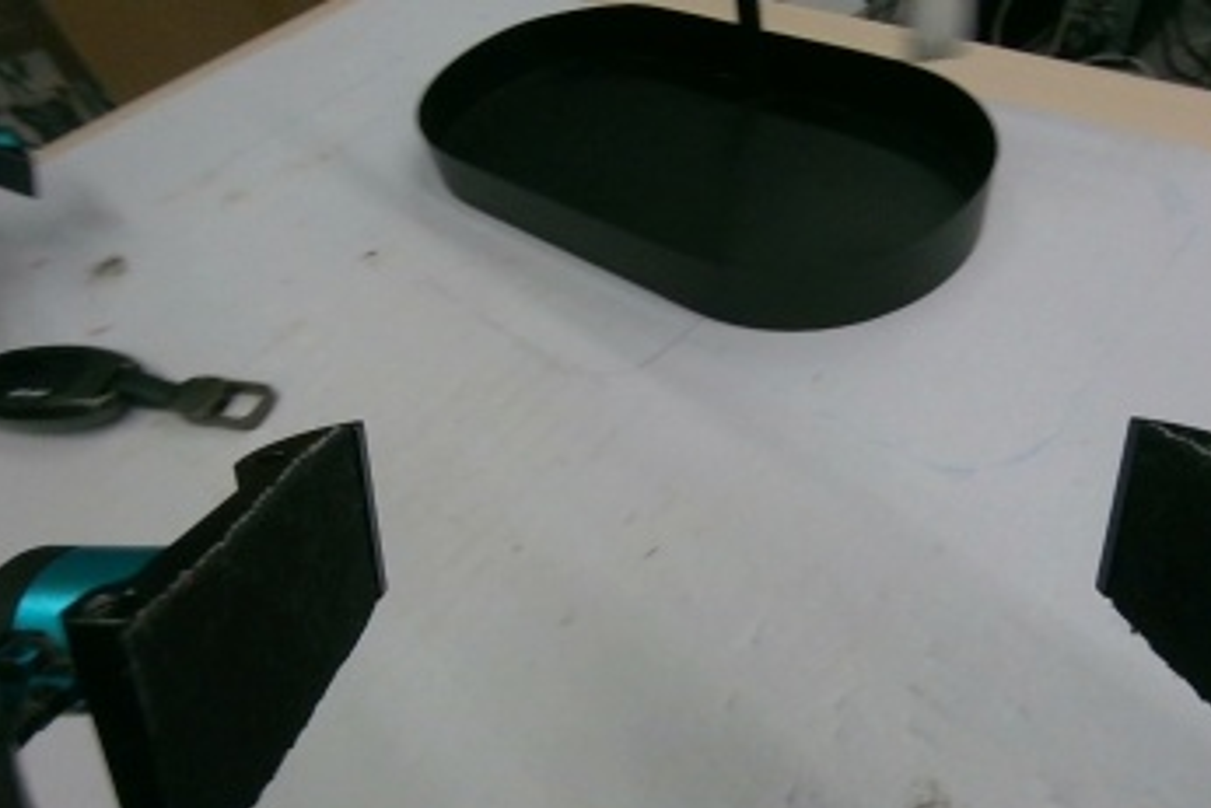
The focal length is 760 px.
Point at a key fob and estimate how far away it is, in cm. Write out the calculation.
Location: (50, 386)
Opposite edges: (114, 417), (116, 354)
Span in pixels = sqrt((116 - 114)^2 + (417 - 354)^2) = 63 px
Actual span: about 2.7 cm
Distance = focal length * actual span / span in pixels = 760 * 2.7 / 63 = 32.6 cm
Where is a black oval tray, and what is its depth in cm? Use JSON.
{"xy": [946, 239], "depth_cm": 27.3}
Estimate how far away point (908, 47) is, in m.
0.43
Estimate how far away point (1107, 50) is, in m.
1.46
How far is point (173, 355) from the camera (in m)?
0.34
